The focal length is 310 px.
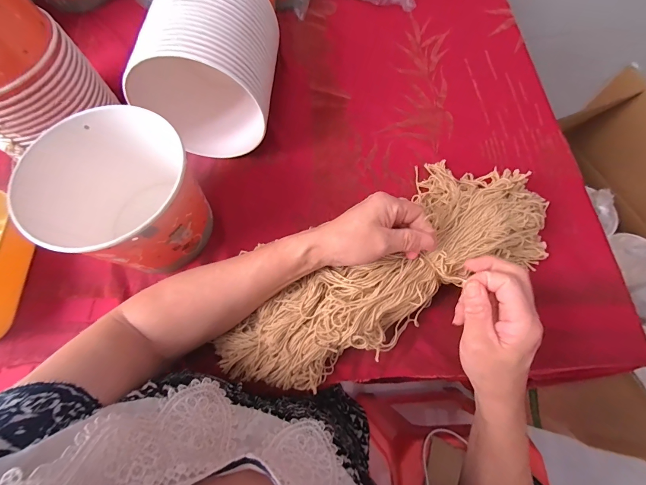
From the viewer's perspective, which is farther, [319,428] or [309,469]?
[319,428]

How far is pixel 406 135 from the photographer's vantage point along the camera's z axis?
47.4cm

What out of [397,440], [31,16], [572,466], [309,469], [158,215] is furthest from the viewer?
[572,466]

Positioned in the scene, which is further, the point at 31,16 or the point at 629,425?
the point at 629,425

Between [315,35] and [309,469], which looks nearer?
[309,469]

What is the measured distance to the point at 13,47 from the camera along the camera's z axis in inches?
13.44

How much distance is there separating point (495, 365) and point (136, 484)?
27.7cm

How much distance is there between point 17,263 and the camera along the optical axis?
1.229 feet

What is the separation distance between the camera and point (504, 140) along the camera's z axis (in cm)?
46.7

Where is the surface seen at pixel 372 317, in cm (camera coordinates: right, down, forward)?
(5.2, 7.9, 31.9)

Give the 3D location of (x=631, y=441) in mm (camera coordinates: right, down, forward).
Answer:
(524, 337, 520)

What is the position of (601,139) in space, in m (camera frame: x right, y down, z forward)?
(0.740, -0.273, 0.813)

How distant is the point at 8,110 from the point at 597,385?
97.2 centimetres

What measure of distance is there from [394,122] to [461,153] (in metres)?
0.112

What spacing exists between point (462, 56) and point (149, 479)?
0.683 metres

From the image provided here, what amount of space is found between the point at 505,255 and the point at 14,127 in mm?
622

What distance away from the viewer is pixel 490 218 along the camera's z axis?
0.344m

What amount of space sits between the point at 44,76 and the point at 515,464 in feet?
2.124

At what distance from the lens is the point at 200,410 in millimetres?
260

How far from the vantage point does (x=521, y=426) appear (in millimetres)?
273

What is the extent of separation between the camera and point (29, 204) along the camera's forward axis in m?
0.338

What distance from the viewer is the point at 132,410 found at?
233 millimetres

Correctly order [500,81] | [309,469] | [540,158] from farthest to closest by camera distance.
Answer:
[500,81], [540,158], [309,469]
